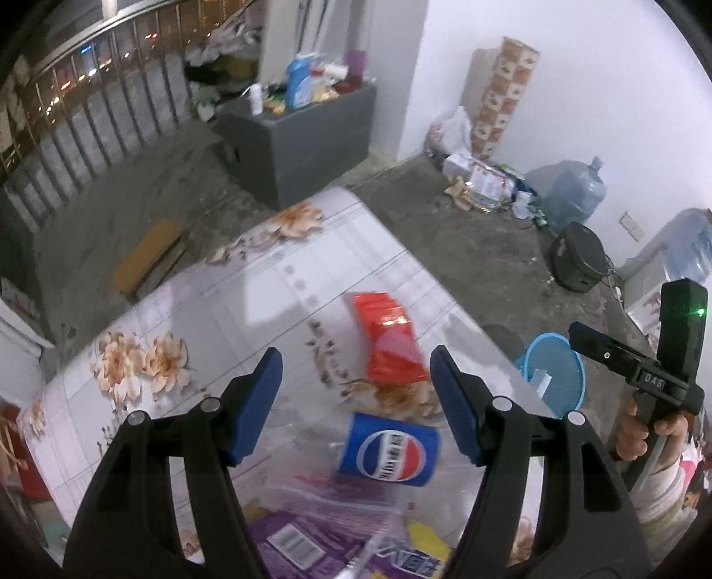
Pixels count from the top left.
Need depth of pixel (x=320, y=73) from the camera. 0.823 m
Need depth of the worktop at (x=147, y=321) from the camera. 0.270 m
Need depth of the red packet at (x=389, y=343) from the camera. 0.276 m
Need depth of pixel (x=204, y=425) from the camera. 0.062 m
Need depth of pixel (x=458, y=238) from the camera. 1.047 m
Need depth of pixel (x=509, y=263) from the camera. 1.012 m
